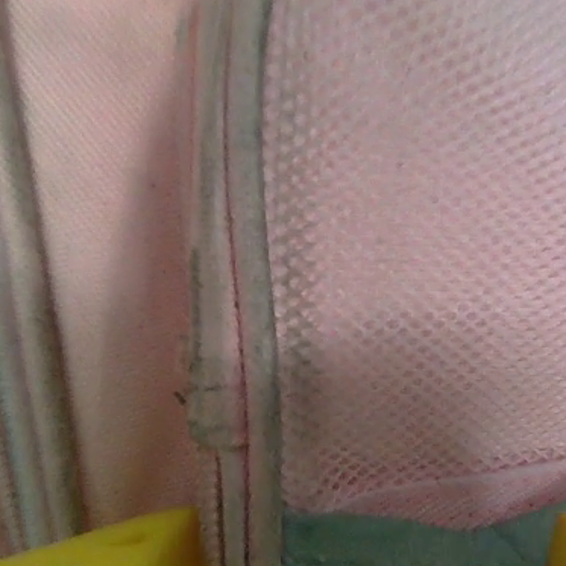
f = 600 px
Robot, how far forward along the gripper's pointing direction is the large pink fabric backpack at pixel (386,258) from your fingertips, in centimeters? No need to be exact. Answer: around 1 cm
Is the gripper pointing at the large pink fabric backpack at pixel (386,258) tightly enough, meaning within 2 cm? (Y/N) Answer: N
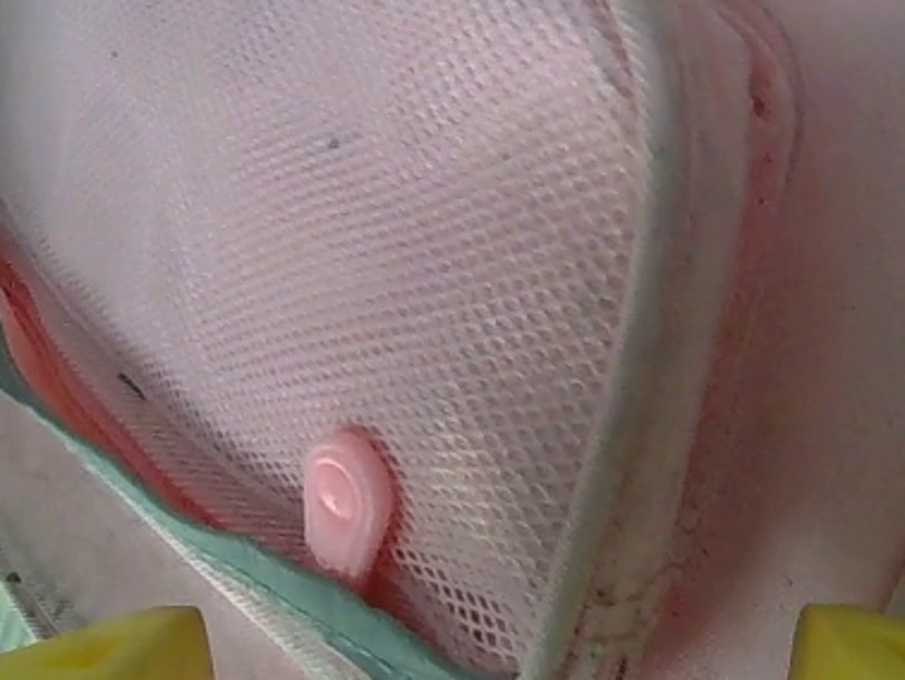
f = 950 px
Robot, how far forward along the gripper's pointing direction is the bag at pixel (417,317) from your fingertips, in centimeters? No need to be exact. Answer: around 3 cm
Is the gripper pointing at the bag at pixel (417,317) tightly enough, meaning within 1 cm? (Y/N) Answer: N
